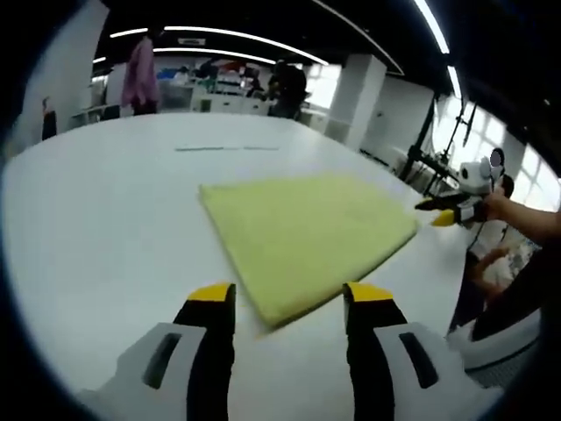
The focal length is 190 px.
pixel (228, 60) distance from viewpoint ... 430.4cm
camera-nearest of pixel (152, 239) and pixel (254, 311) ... Pixel (254, 311)
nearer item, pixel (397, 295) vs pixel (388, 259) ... Pixel (397, 295)
